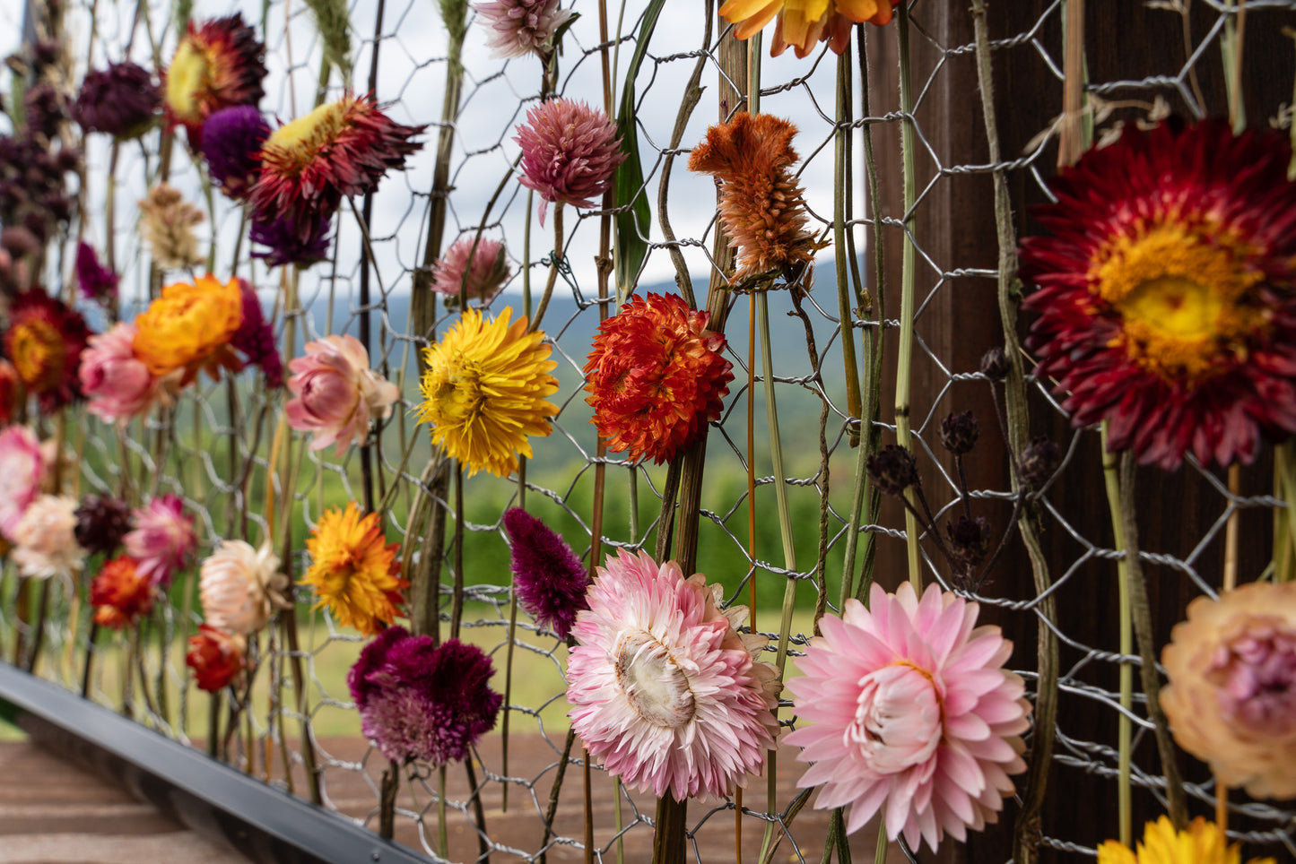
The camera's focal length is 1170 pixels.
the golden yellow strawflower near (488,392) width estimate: 1.6 in.
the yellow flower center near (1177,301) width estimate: 1.1 in.
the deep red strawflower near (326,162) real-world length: 2.1 in.
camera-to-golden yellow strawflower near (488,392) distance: 11.3 in.
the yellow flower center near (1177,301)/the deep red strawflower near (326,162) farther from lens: The deep red strawflower.
